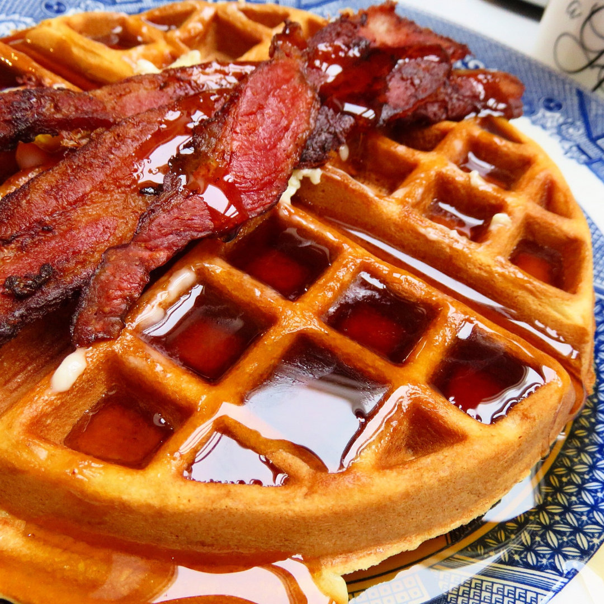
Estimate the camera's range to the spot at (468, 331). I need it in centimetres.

25.4 centimeters

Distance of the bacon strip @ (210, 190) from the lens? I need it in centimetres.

24.9 centimeters

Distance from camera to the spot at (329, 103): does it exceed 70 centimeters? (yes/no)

no

